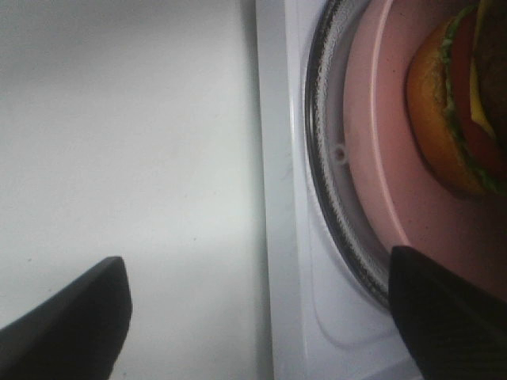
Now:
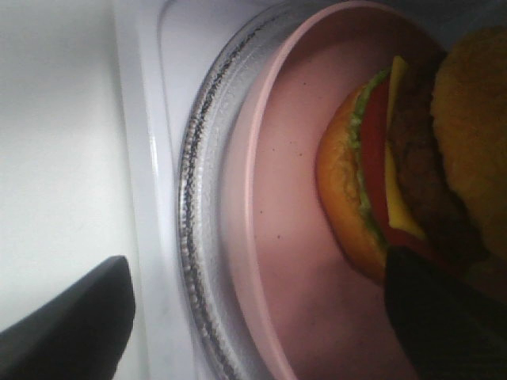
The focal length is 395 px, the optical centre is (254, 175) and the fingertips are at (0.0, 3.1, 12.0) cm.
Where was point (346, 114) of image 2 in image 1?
[438, 38]
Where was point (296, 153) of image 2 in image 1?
[391, 70]
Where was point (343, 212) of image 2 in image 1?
[430, 114]
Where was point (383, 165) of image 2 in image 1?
[470, 74]
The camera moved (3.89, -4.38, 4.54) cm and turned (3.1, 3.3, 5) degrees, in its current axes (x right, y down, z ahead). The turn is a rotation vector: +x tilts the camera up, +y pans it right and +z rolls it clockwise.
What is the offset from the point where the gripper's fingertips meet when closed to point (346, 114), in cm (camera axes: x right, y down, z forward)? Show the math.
Same point in image 1: (438, 38)
Lens distortion: small
Corrected for the turn = (438, 38) rotated by (-3.1, -3.3, -5) degrees = (397, 51)
Shift in y = 51 - 114 = -63 px
Pixels from centre = 51 - 175 = -124 px
Depth = (focal length * move down - pixels from centre * move ahead) / shift = (395 * (-4.38) - (-124) * 4.54) / (-63) = (-1730.1 - (-562.96)) / (-63) = -1167.14 / (-63) = 18.5 cm
Right of the camera = (x - centre x) * depth / focal length = (346 - 254) * 18.5 / 395 = 4.3 cm
Down from the camera = (y - centre y) * depth / focal length = (114 - 175) * 18.5 / 395 = -2.9 cm
From the fingertips = (right, down, depth) - fingertips = (4.3, -2.9, 18.5) - (0.0, 3.1, 12.0) = (4.3, -6.0, 6.5) cm
Between the fingers? no
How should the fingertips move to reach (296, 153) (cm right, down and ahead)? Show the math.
Same point in image 1: (391, 70)
Lens distortion: small
Corrected for the turn = (391, 70) rotated by (-3.1, -3.3, -5) degrees = (356, 84)
Shift in y = 84 - 153 = -69 px
Pixels from centre = 84 - 175 = -91 px
Depth = (focal length * move down - pixels from centre * move ahead) / shift = (395 * (-4.38) - (-91) * 4.54) / (-69) = (-1730.1 - (-413.14)) / (-69) = -1316.96 / (-69) = 19.1 cm
Right of the camera = (x - centre x) * depth / focal length = (296 - 254) * 19.1 / 395 = 2.0 cm
Down from the camera = (y - centre y) * depth / focal length = (153 - 175) * 19.1 / 395 = -1.1 cm
From the fingertips = (right, down, depth) - fingertips = (2.0, -1.1, 19.1) - (0.0, 3.1, 12.0) = (2.0, -4.2, 7.1) cm
Between the fingers? no
